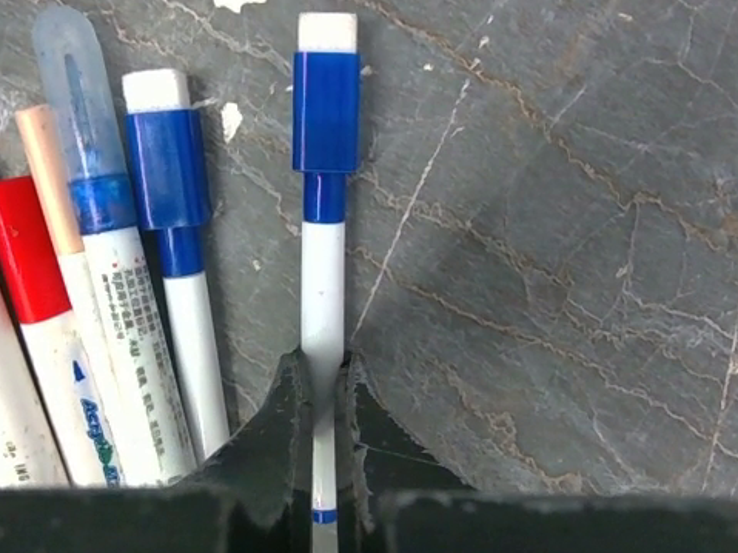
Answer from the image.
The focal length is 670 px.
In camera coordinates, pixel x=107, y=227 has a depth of 12.9 cm.
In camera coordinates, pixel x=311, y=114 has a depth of 12.9 cm.
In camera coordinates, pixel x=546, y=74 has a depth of 14.1 cm.
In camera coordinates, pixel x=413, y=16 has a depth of 13.7 cm.
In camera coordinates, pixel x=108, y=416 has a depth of 14.3 cm.
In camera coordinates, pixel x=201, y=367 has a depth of 14.2 cm.
